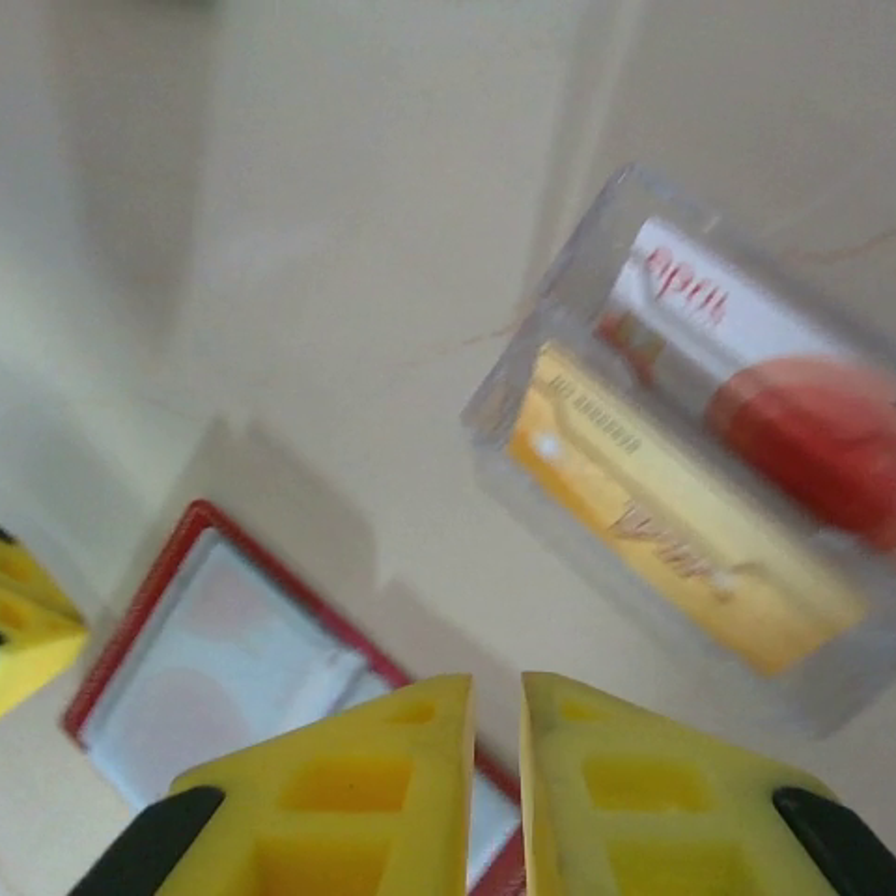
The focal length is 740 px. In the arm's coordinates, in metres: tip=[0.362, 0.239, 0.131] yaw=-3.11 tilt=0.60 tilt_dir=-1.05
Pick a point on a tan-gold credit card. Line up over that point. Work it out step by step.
Tan-gold credit card: pixel (654, 503)
Going straight down, the gripper lands at: (621, 594)
Offset right in the image ~ 0.012 m
Offset up in the image ~ 0.026 m
Image right, in the arm's axes = (cos(yaw), sin(yaw)) = (cos(-3.11), sin(-3.11)) = (-1.000, -0.032)
Image up, in the arm's axes = (-sin(yaw), cos(yaw)) = (0.032, -1.000)
Move = offset right * image right + offset up * image up = 0.012 * (-1.000, -0.032) + 0.026 * (0.032, -1.000) = (-0.011, -0.026) m
Goal = tip + move = (0.362, 0.239) + (-0.011, -0.026) = (0.351, 0.213) m
Distance to move = sqrt((-0.011)**2 + (-0.026)**2) = 0.028 m
Lined up before the move (within 0.02 m)? 0.028 >= 0.02, so no
